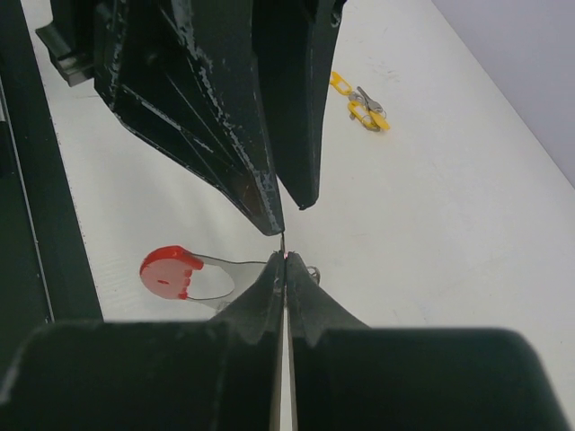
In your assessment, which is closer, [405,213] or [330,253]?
[330,253]

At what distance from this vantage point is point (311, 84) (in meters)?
0.120

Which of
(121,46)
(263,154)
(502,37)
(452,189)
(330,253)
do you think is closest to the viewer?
(121,46)

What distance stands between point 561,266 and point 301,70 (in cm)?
53.4

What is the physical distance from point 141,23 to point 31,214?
0.969ft

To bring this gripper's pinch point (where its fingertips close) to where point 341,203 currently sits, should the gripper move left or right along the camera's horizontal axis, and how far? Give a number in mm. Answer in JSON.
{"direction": "right", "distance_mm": 65}

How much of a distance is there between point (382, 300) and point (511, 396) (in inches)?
14.46

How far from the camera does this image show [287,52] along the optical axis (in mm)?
115

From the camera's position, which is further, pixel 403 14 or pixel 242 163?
pixel 403 14

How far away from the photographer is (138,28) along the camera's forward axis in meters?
0.094

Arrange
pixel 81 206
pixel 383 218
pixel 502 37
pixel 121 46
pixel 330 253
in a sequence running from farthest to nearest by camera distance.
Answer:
pixel 502 37
pixel 383 218
pixel 330 253
pixel 81 206
pixel 121 46

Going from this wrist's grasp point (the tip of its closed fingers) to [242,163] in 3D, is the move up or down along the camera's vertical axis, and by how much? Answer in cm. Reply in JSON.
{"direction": "up", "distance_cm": 3.7}

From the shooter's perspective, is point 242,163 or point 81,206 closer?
point 242,163

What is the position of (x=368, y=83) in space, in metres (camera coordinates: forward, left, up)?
(0.527, -0.121, 0.207)

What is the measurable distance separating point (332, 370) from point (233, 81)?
83 millimetres

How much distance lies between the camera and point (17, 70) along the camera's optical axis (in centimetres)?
36.9

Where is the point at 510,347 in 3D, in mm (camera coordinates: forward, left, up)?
(32, -21, -12)

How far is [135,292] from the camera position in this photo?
0.311 metres

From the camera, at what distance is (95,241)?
0.320 meters

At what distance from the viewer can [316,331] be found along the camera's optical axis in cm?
6.9

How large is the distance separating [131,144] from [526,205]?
0.541 metres

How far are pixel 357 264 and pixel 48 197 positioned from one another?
0.315 m

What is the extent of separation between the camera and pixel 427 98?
552mm

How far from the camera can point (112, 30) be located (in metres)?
0.091

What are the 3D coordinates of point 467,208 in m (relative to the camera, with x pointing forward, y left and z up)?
(0.475, -0.244, 0.015)

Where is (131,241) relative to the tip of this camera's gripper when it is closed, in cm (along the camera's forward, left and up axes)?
(18.0, 14.6, -0.2)

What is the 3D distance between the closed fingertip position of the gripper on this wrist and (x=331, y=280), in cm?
23.2
